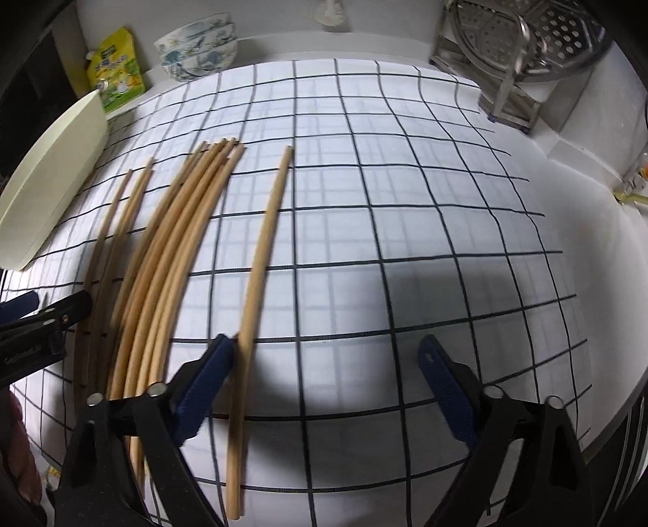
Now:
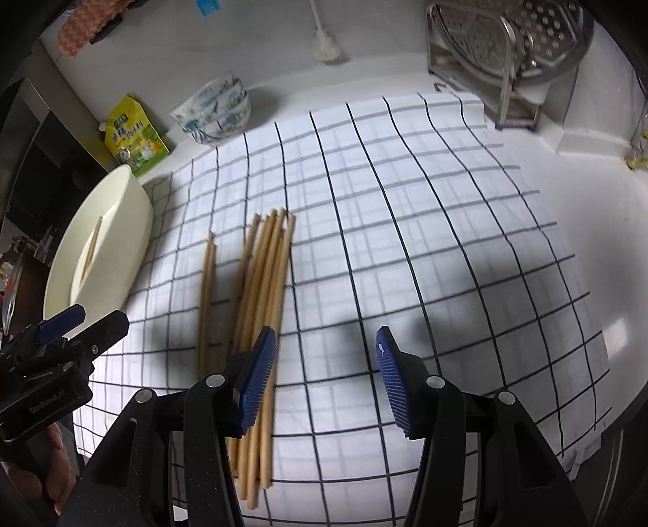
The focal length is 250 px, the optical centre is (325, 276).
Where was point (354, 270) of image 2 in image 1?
[299, 209]
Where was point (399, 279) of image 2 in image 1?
[355, 227]
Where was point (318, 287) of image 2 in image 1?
[250, 222]
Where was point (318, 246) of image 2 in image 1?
[263, 178]
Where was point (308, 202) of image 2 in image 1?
[265, 136]
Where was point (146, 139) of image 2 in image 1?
[125, 73]
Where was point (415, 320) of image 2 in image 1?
[368, 279]
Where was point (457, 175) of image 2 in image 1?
[440, 141]
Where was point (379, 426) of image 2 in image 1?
[301, 420]
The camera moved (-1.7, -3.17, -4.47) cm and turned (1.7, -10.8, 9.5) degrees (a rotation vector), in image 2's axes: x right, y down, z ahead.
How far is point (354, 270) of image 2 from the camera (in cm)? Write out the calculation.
In image 1: (299, 209)
Lens distortion: small
Corrected for the turn = (299, 209) rotated by (-1.7, 10.8, -9.5) degrees = (336, 218)
Disparity in y = 218 - 270 = -52 px
Pixels from centre = 218 - 276 = -58 px
Depth = (focal length × move down - pixels from centre × move ahead) / disparity = (250 × (-3.17) - (-58) × (-4.47)) / (-52) = (-792.5 - 259.26) / (-52) = -1051.76 / (-52) = 20.2 cm
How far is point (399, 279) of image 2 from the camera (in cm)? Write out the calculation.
In image 1: (355, 227)
Lens distortion: small
Corrected for the turn = (355, 227) rotated by (-1.7, 10.8, -9.5) degrees = (396, 225)
Disparity in y = 225 - 279 = -54 px
Pixels from centre = 225 - 276 = -51 px
Depth = (focal length × move down - pixels from centre × move ahead) / disparity = (250 × (-3.17) - (-51) × (-4.47)) / (-54) = (-792.5 - 227.97) / (-54) = -1020.47 / (-54) = 18.9 cm
